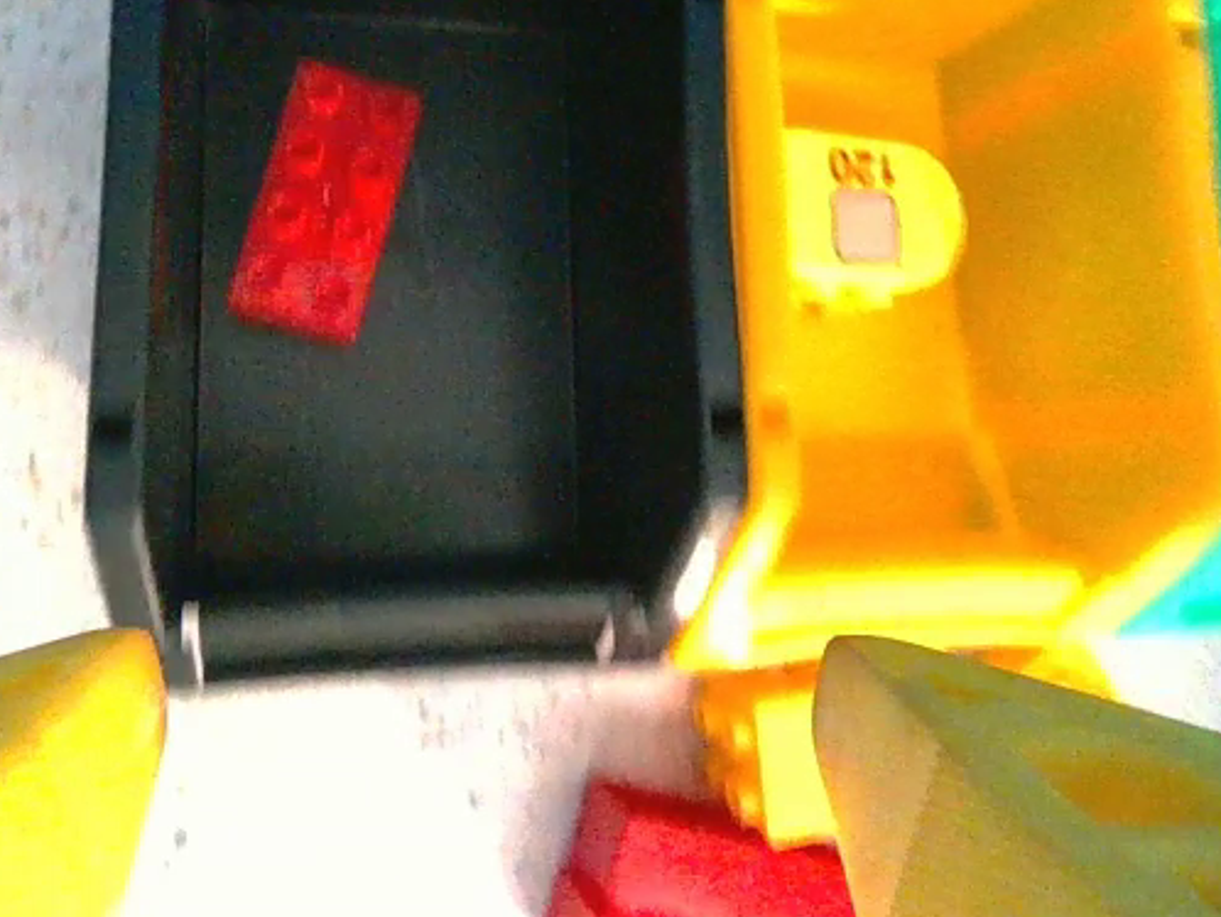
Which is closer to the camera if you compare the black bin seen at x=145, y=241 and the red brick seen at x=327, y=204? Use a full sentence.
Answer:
Between the red brick seen at x=327, y=204 and the black bin seen at x=145, y=241, the nearer to the camera turns out to be the black bin.
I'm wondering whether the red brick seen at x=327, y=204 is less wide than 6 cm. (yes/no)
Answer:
yes
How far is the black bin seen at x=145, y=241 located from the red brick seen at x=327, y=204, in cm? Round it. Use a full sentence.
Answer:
The segment joining the black bin seen at x=145, y=241 and the red brick seen at x=327, y=204 has a length of 7 cm.
